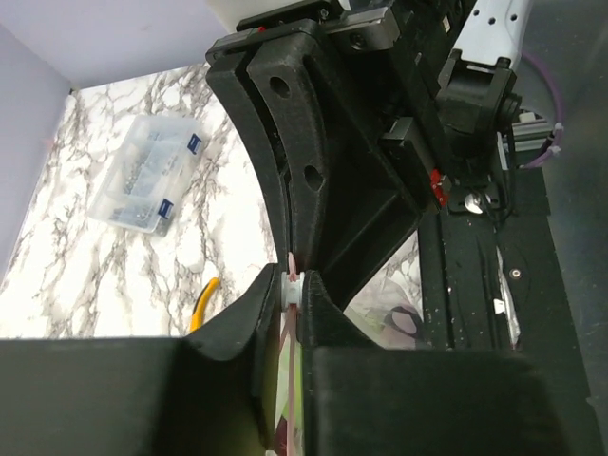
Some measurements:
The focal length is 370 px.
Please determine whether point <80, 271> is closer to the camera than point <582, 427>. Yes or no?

no

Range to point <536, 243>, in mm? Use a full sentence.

In this image, the depth of point <536, 243> is roughly 431 millimeters.

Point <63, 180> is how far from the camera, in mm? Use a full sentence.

From where the picture was taken, point <63, 180> is about 708 millimeters away.

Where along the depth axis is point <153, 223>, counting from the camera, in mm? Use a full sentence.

The estimated depth of point <153, 223> from the camera is 559 millimeters.

